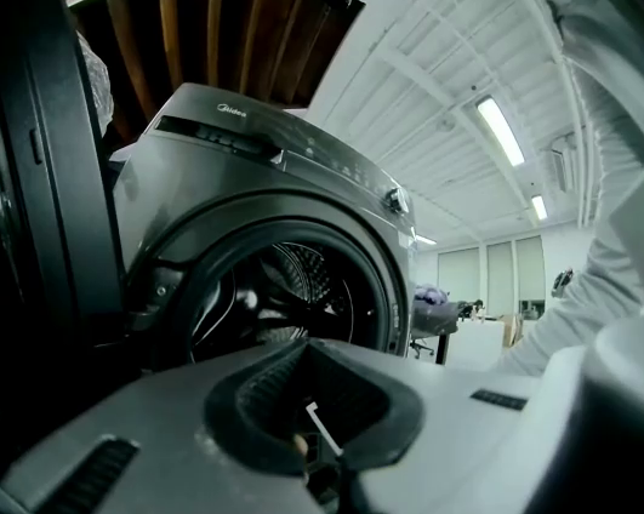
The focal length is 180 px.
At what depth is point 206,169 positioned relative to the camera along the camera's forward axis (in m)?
0.185

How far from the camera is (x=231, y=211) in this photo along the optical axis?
0.662 feet

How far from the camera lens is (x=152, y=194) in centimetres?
15.0

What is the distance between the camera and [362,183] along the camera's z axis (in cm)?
33.0

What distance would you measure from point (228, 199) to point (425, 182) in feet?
11.626

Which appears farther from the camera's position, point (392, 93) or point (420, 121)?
point (420, 121)

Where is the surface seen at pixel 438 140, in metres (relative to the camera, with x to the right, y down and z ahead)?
(1.554, -1.509, 1.936)

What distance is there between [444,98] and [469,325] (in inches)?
113.15

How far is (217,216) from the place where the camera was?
7.58 inches

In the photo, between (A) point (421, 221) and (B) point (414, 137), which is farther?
(A) point (421, 221)

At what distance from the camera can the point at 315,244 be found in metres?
0.283

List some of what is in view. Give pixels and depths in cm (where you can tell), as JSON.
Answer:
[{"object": "door", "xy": [9, 181]}, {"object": "washer", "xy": [285, 181], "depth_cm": 24.1}, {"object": "grey sleeve", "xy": [602, 266]}]

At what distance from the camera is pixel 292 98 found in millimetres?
1512

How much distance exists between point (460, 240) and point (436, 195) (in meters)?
2.713

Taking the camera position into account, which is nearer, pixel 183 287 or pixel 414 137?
pixel 183 287

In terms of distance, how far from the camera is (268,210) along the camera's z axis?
231mm

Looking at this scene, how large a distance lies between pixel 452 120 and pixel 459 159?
41.49 inches

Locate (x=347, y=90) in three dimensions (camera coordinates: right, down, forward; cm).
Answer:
(26.8, -157.0, 134.9)
